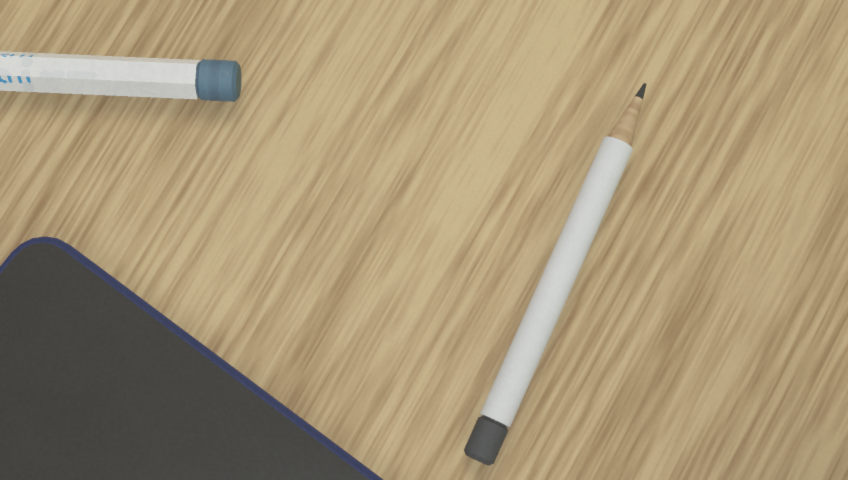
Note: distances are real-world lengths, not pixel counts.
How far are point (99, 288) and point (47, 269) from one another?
1.5 cm

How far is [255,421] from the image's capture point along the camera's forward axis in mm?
321

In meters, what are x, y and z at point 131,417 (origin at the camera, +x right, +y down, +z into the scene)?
(-0.074, 0.045, 0.322)

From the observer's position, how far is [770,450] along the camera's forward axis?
0.33m

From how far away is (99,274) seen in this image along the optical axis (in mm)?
329

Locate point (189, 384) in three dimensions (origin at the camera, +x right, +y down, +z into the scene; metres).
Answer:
(-0.059, 0.036, 0.323)

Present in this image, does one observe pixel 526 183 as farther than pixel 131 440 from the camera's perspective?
Yes

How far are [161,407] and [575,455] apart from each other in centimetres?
10.6

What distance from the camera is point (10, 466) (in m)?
0.32

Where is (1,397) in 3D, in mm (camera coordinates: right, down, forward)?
(-107, 40, 323)

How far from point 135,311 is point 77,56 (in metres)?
0.07

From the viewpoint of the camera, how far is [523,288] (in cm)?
33.6

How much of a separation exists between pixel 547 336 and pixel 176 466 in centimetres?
9.9

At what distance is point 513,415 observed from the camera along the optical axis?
323mm

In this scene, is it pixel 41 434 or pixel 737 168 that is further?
pixel 737 168

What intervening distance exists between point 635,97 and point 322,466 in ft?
0.41

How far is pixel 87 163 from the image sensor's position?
1.125ft

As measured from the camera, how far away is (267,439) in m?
0.32

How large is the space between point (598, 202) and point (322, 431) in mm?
93

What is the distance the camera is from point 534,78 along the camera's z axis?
13.65 inches
